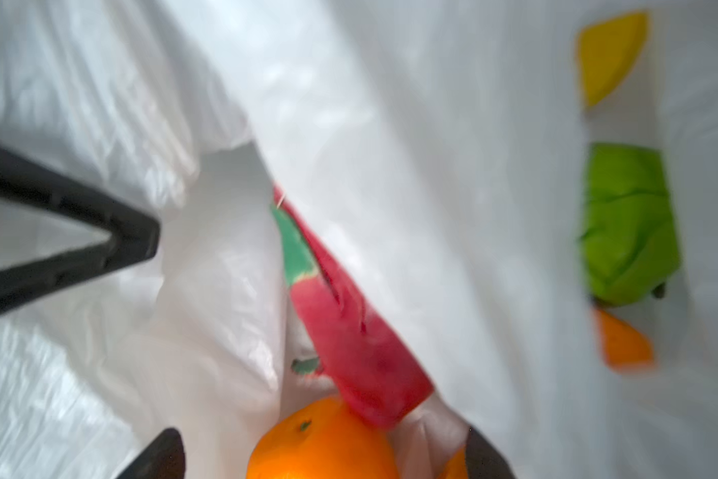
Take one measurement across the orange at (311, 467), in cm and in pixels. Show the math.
Actual size ≈ 7.0 cm
Edge pixels: (248, 467), (397, 467)
Size in pixels = 397 - 248 = 149 px
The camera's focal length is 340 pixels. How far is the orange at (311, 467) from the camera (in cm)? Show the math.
Depth = focal length * actual size / size in pixels = 340 * 7.0 / 149 = 16.0 cm
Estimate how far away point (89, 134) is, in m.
0.090
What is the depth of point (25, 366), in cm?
12.2
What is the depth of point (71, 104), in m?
0.085
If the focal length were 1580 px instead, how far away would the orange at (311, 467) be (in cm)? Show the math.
Depth = focal length * actual size / size in pixels = 1580 * 7.0 / 149 = 74.2 cm
